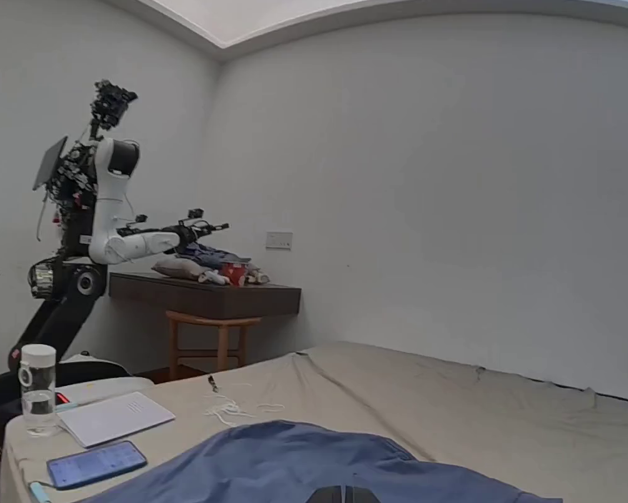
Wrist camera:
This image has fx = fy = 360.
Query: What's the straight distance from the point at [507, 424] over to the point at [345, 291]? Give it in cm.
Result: ~108.5 cm.
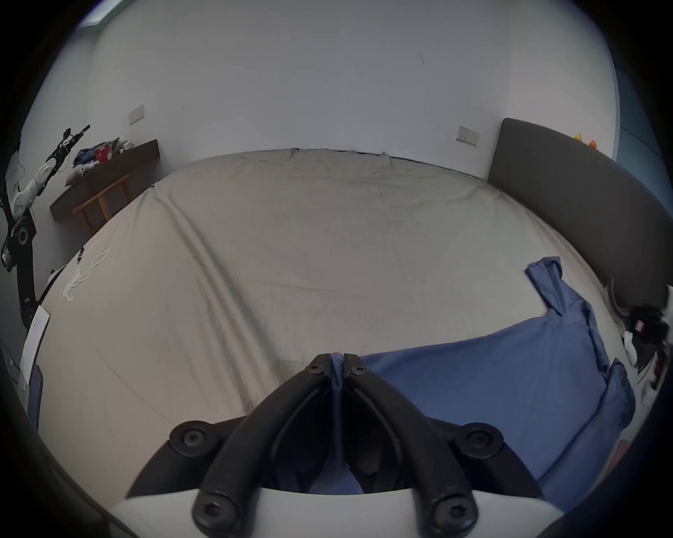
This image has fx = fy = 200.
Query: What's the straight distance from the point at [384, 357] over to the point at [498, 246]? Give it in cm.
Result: ~41.4 cm.
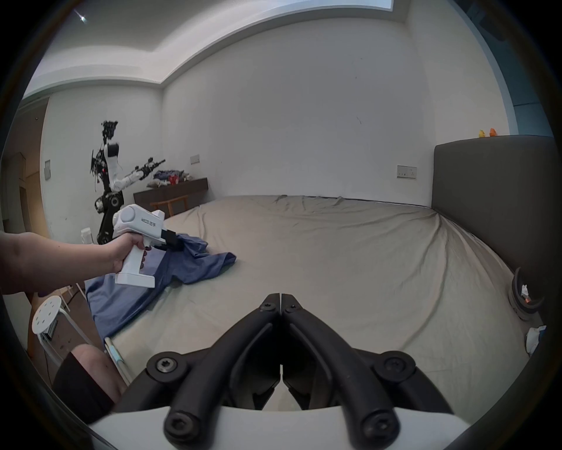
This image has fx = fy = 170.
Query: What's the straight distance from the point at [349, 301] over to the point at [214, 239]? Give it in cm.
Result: ~56.8 cm.
